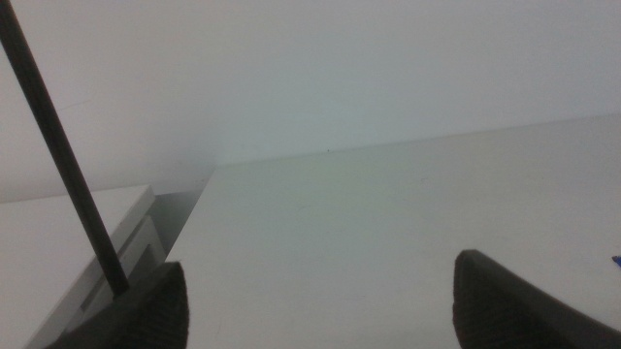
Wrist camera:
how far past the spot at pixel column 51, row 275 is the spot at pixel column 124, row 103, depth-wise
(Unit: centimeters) roughly 16.9 centimetres
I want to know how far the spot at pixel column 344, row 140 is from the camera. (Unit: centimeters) roughly 65.0 centimetres
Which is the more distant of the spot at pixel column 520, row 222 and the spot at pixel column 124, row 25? the spot at pixel column 124, row 25
